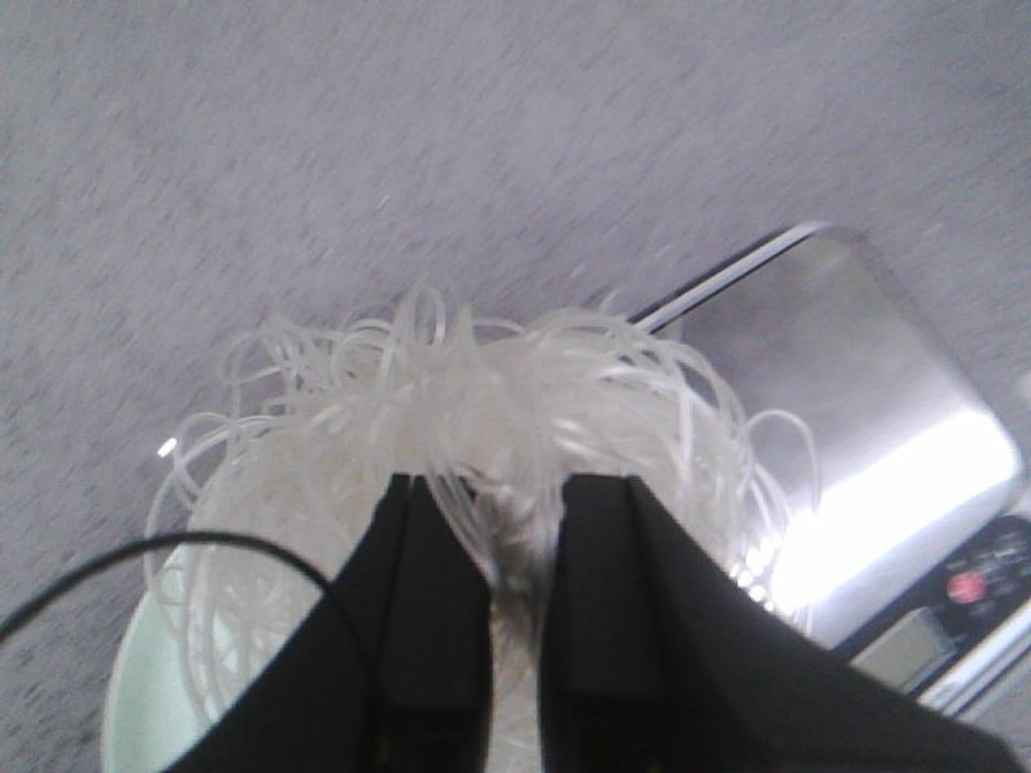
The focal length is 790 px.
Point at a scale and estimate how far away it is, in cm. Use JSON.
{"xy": [910, 562], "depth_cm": 32.2}
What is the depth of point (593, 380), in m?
0.170
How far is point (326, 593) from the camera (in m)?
0.086
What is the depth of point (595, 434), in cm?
15.7
